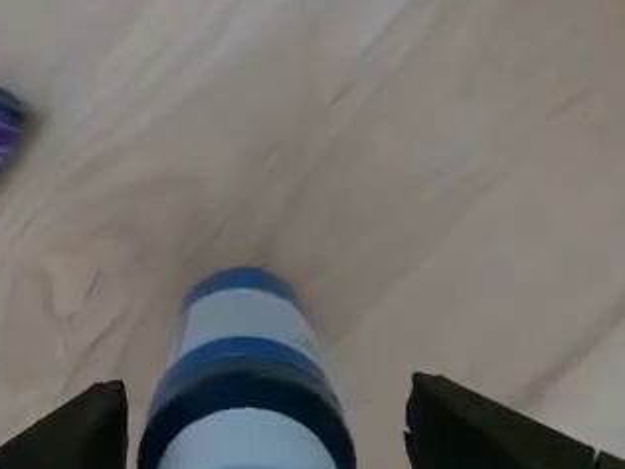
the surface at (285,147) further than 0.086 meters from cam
yes
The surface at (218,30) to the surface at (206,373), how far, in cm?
They're about 9.5 centimeters apart.
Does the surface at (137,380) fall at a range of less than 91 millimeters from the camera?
no
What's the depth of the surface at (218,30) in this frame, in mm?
I'd estimate 163 millimeters.
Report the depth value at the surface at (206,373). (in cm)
10.4 centimeters from the camera.
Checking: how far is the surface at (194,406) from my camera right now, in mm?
The camera is 98 millimeters from the surface at (194,406).
